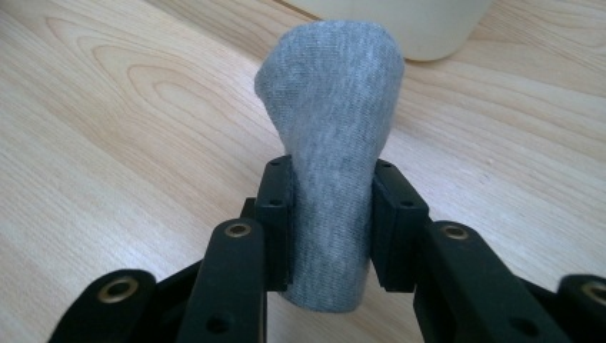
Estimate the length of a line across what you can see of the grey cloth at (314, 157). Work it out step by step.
Actual span ≈ 7.6 cm
Edge pixels: (289, 299), (339, 22)
Apparent span = √((339 - 289)² + (299 - 22)²) = 281 px
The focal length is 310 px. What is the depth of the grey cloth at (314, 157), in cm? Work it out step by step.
Depth = focal length · actual span / apparent span = 310 · 7.6 / 281 = 8.4 cm
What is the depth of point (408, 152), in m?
0.154
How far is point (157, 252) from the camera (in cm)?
14.5
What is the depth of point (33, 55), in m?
0.190
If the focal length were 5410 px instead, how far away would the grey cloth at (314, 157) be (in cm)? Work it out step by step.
Depth = focal length · actual span / apparent span = 5410 · 7.6 / 281 = 146.3 cm
